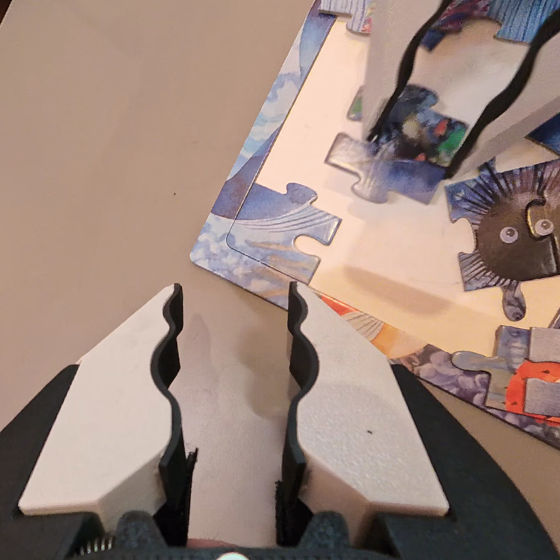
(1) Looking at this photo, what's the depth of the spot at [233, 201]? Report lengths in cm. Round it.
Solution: around 19 cm
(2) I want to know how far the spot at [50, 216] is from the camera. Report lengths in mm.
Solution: around 202 mm
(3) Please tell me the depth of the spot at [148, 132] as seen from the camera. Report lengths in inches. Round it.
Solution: around 8 in
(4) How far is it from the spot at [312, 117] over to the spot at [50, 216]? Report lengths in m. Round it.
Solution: around 0.15 m
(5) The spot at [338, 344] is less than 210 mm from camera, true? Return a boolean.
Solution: true
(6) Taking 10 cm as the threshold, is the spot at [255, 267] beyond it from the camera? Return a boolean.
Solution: true
